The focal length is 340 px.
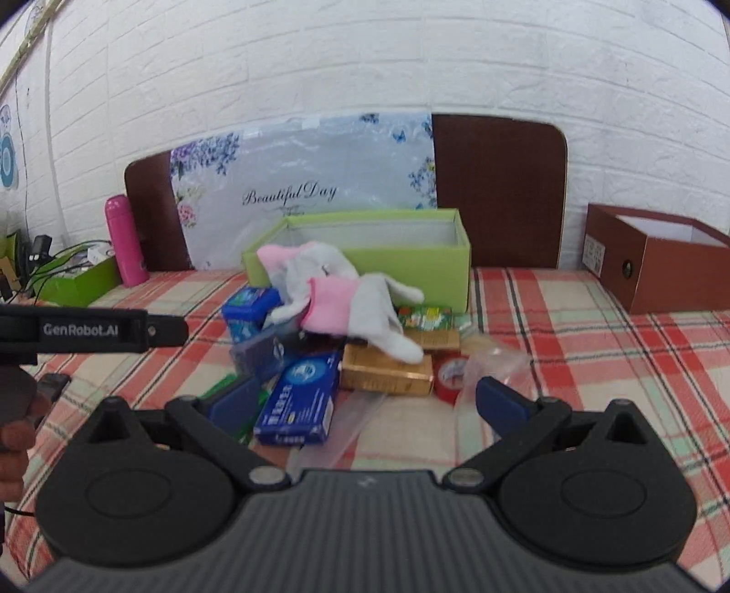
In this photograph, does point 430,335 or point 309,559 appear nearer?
point 309,559

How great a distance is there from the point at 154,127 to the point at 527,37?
70.2 cm

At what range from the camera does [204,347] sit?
1.251 feet

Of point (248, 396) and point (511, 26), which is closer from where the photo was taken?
point (248, 396)

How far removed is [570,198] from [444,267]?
0.975 ft

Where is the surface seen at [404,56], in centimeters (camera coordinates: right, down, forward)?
(5.8, -36.3, 42.0)

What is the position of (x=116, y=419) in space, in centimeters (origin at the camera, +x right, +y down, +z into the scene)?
(-6.6, 3.3, 6.7)

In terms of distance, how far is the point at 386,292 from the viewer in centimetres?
32.9

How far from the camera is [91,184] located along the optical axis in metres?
0.61

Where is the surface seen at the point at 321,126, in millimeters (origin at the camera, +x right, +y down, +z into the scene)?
(-68, -259, 473)

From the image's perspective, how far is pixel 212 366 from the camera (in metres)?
0.35

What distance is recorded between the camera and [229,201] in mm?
552

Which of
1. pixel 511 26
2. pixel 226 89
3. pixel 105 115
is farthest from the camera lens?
pixel 105 115

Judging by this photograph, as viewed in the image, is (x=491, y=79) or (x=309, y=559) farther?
(x=491, y=79)

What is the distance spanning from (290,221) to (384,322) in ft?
1.03

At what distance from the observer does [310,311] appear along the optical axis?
0.34 m

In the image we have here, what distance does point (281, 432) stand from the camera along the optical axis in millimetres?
234

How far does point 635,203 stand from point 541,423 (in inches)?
23.65

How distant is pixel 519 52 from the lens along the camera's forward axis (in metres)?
0.38

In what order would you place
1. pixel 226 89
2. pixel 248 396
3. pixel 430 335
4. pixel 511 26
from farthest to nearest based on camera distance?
pixel 226 89
pixel 511 26
pixel 430 335
pixel 248 396

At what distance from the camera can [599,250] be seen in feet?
1.40

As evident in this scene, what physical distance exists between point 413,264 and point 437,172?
18.9 cm

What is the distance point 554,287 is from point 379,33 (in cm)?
46.4
